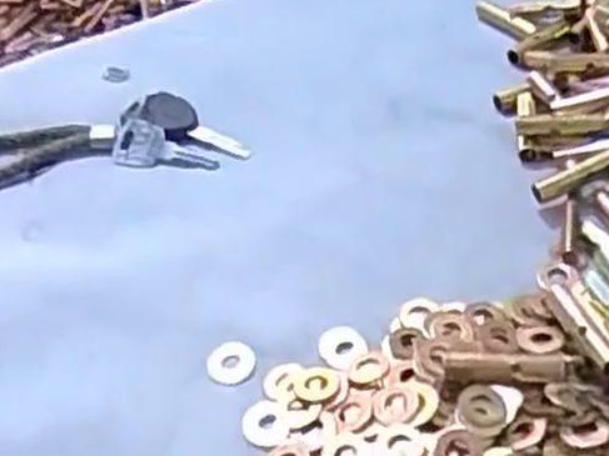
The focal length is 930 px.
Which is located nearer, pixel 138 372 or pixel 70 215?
pixel 138 372

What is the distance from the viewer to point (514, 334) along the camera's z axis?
34.6 cm

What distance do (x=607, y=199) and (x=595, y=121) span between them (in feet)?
0.154

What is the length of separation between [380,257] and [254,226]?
0.200ft

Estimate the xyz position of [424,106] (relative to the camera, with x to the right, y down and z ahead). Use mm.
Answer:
(60, -61, 457)

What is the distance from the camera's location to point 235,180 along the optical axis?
1.462ft

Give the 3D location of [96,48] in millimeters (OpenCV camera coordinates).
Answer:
(-119, -105, 543)

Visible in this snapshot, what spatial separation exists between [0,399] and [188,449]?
7.6 centimetres

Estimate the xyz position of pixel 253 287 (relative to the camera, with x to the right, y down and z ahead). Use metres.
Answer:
(-0.021, 0.024, 0.390)

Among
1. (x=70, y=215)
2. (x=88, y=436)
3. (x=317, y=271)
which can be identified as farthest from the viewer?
(x=70, y=215)

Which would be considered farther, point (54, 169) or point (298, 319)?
point (54, 169)

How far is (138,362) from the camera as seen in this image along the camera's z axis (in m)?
0.368

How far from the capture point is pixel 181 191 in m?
0.444

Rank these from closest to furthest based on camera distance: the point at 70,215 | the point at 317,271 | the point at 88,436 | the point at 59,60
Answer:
1. the point at 88,436
2. the point at 317,271
3. the point at 70,215
4. the point at 59,60

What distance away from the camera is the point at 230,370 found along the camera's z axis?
1.180ft

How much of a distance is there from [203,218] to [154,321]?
0.202 ft

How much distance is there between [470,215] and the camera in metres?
0.401

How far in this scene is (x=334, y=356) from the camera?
14.07 inches

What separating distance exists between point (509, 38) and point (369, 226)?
0.158 m

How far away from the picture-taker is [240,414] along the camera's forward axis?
1.132 feet

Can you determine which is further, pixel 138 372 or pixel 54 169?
pixel 54 169

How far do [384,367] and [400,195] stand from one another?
9.9 centimetres

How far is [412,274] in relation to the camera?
38.1 cm
